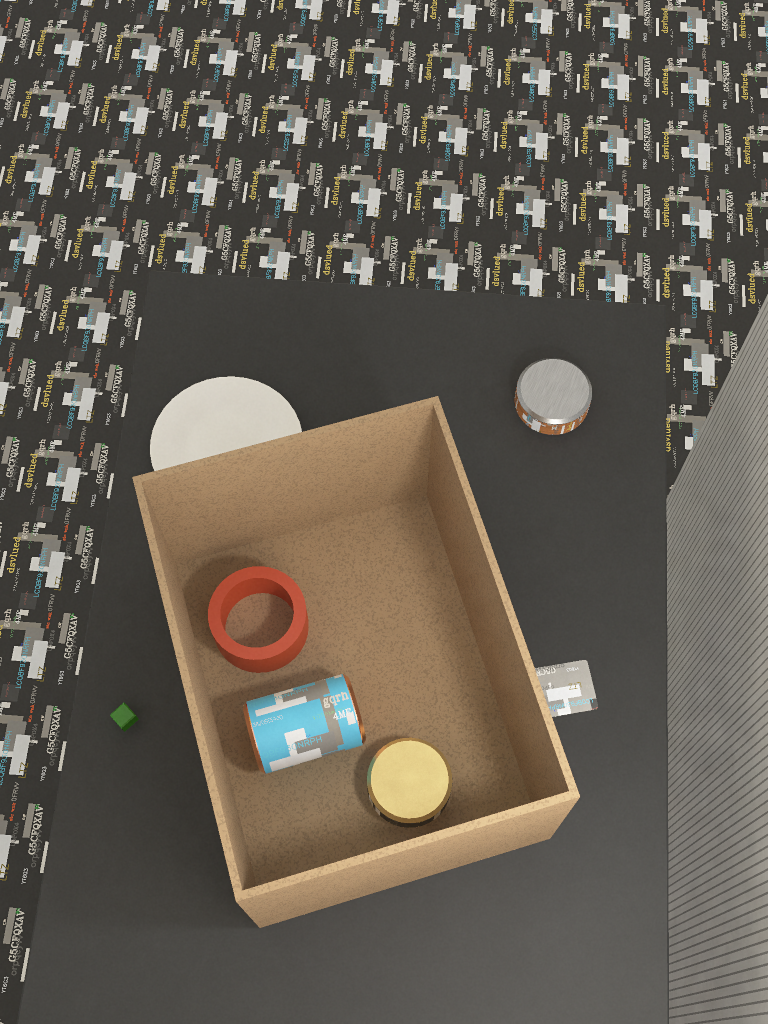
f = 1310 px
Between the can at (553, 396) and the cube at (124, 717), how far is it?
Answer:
1.9 ft
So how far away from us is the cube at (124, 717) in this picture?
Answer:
4.4 ft
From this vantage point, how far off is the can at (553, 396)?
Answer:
4.8 ft
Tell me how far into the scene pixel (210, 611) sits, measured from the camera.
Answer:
4.4 ft
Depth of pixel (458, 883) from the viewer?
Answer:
4.2 ft
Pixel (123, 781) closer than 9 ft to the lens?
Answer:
yes
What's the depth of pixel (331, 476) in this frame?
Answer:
4.4 ft
